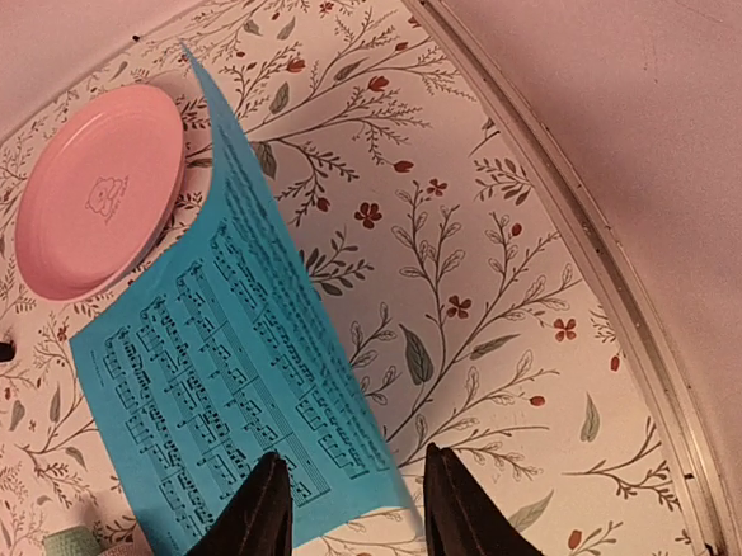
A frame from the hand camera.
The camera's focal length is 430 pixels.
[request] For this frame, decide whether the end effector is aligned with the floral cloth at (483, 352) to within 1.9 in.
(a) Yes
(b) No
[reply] (b) No
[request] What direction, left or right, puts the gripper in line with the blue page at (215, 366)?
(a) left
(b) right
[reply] (a) left
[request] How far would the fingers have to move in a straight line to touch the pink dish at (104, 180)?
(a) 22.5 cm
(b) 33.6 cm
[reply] (b) 33.6 cm
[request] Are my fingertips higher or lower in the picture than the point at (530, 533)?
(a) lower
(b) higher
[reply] (b) higher
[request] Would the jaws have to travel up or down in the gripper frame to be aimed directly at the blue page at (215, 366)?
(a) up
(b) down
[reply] (b) down
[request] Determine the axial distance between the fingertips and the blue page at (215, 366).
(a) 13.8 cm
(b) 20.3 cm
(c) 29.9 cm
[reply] (a) 13.8 cm
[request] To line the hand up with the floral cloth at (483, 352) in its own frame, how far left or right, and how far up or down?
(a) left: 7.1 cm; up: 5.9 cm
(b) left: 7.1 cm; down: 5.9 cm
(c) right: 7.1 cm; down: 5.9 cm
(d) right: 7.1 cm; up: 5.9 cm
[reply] (c) right: 7.1 cm; down: 5.9 cm
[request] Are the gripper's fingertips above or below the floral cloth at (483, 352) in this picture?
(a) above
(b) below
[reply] (b) below
